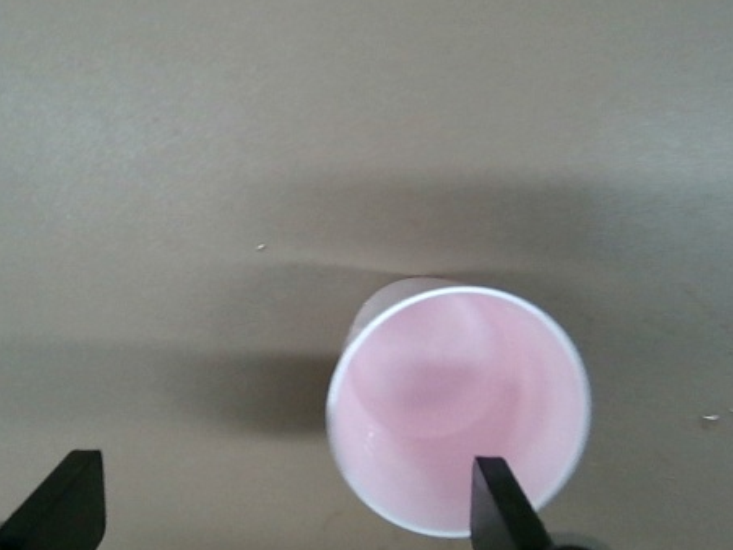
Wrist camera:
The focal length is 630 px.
Is the pink cup near (460, 404) more distant from the camera than 0.5 metres? Write 1 for yes and 0 for no.
Answer:
0
Find the distance between the spot at pixel (654, 435) and the camera. (Unit: m)
Answer:
Estimated at 0.284 metres.
How far is the spot at pixel (356, 168) from me, looking through this camera? (Unit: m)
Answer:
About 0.255 metres.
Find the depth of the spot at pixel (636, 462). (Unit: m)
Answer:
It's roughly 0.286 metres from the lens.
